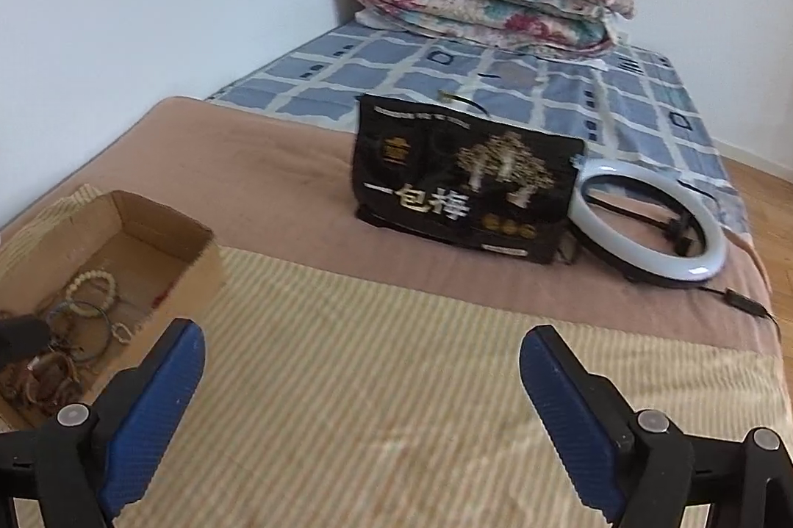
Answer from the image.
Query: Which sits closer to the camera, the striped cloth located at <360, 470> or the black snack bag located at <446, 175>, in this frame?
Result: The striped cloth is closest.
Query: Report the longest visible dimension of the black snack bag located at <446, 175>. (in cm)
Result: It comes to about 23 cm.
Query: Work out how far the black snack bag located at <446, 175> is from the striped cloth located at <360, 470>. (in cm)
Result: Somewhere around 29 cm.
